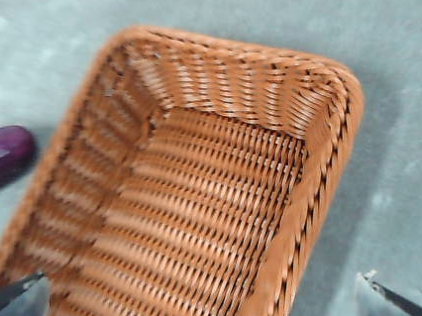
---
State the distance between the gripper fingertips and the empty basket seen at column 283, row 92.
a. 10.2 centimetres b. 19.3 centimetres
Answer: b. 19.3 centimetres
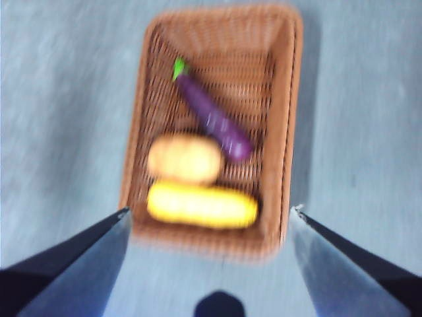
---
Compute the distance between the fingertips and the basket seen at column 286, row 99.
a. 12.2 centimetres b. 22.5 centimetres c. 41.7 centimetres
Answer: b. 22.5 centimetres
